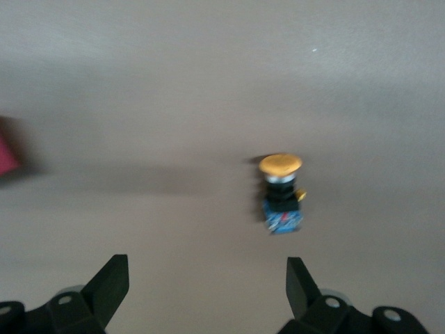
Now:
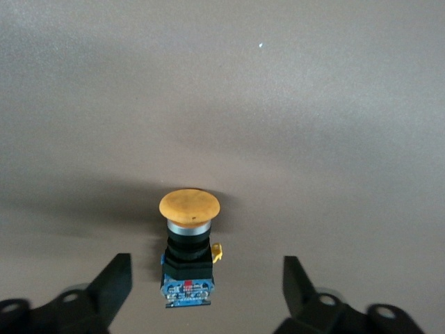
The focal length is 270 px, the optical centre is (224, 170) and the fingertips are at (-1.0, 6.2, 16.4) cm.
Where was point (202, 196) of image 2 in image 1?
[287, 157]
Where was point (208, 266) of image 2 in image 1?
[296, 202]
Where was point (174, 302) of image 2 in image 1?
[275, 230]
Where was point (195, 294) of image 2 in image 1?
[288, 224]
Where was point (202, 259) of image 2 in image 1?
[292, 198]
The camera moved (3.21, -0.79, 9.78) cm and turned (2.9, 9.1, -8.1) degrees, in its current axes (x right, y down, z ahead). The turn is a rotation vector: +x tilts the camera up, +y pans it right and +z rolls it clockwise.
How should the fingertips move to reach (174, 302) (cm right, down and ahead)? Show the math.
Same point in image 1: (275, 230)
Lens distortion: small
Corrected for the turn = (275, 230) rotated by (-2.9, -9.1, 8.1) degrees = (222, 247)
Disparity in y = 247 - 302 = -55 px
Pixels from centre = 247 - 170 = 77 px
Depth = (focal length * move down - pixels from centre * move ahead) / disparity = (270 * (-0.79) - 77 * 9.78) / (-55) = (-213.3 - 753.06) / (-55) = -966.36 / (-55) = 17.6 cm
Right of the camera = (x - centre x) * depth / focal length = (174 - 224) * 17.6 / 270 = -3.3 cm
Down from the camera = (y - centre y) * depth / focal length = (302 - 170) * 17.6 / 270 = 8.6 cm
From the fingertips = (right, down, depth) - fingertips = (-3.3, 8.6, 17.6) - (-1.0, 6.2, 16.4) = (-2.3, 2.4, 1.2) cm
Would closing now pinch that exact spot? no
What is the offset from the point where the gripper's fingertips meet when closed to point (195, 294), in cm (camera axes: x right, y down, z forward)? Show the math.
Same point in image 1: (288, 224)
Lens distortion: small
Corrected for the turn = (288, 224) rotated by (-2.9, -9.1, 8.1) degrees = (236, 242)
Disparity in y = 242 - 294 = -52 px
Pixels from centre = 242 - 170 = 72 px
Depth = (focal length * move down - pixels from centre * move ahead) / disparity = (270 * (-0.79) - 72 * 9.78) / (-52) = (-213.3 - 704.16) / (-52) = -917.46 / (-52) = 17.6 cm
Right of the camera = (x - centre x) * depth / focal length = (195 - 224) * 17.6 / 270 = -1.9 cm
Down from the camera = (y - centre y) * depth / focal length = (294 - 170) * 17.6 / 270 = 8.1 cm
From the fingertips = (right, down, depth) - fingertips = (-1.9, 8.1, 17.6) - (-1.0, 6.2, 16.4) = (-0.9, 1.9, 1.2) cm
Would closing now pinch that exact spot? no
